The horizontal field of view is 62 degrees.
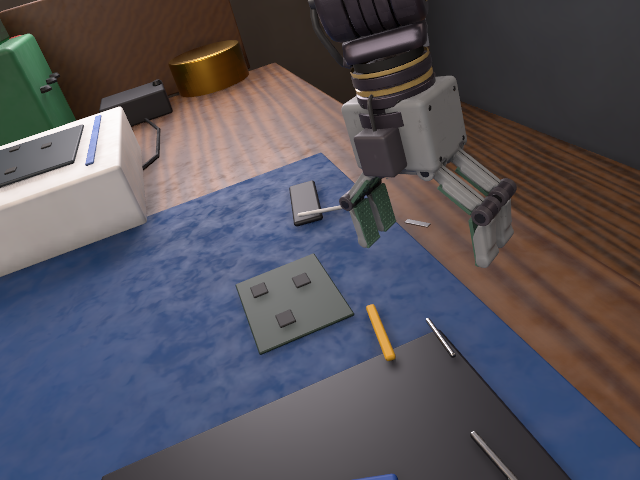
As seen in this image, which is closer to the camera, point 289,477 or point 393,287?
point 289,477

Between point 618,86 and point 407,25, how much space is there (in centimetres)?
224.4

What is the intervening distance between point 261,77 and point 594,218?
4.793ft

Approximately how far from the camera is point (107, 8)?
2271 mm

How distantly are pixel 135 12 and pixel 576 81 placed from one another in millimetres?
1997

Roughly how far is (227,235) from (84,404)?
441 millimetres

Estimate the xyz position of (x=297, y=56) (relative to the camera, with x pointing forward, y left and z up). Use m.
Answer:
(3.297, 0.138, 1.129)

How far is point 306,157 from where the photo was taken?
138.1cm

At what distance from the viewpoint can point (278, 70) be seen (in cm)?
229.1

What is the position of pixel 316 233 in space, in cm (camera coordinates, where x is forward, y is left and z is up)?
(102.2, 0.7, 1.2)

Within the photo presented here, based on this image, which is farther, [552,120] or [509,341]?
[552,120]

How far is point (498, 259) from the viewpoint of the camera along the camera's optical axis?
831 mm

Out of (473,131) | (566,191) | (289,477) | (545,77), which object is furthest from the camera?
(473,131)

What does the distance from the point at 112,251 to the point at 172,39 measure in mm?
1545

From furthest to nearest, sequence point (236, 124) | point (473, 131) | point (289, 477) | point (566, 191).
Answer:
point (473, 131) → point (566, 191) → point (236, 124) → point (289, 477)

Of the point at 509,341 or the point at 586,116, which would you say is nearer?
the point at 509,341

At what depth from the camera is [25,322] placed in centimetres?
101.3

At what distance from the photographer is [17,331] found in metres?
0.993

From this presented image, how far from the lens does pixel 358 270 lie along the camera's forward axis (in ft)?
2.904

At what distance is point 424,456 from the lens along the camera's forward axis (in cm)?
55.7

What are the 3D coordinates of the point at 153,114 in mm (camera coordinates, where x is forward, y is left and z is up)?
(2101, 653, 492)

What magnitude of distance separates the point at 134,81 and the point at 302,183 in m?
1.577

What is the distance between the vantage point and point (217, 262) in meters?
1.023
